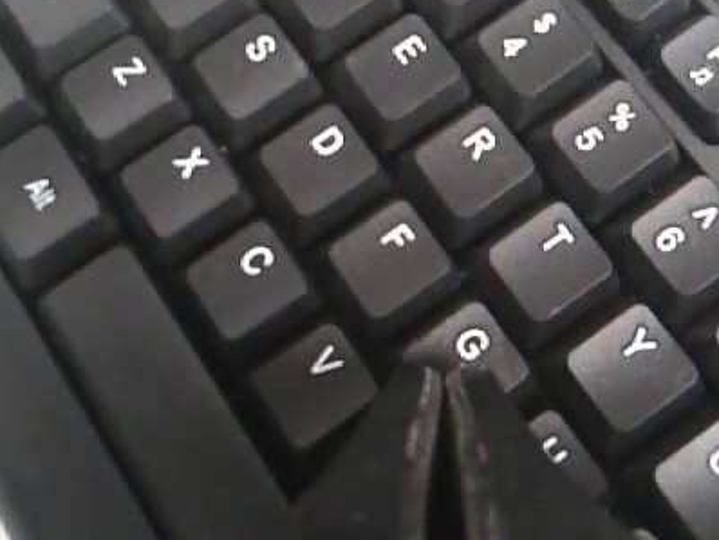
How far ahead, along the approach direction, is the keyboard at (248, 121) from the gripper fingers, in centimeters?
about 3 centimeters
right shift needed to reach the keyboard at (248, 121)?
nope
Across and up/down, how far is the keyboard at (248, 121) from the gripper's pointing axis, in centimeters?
left: 3 centimeters, up: 4 centimeters
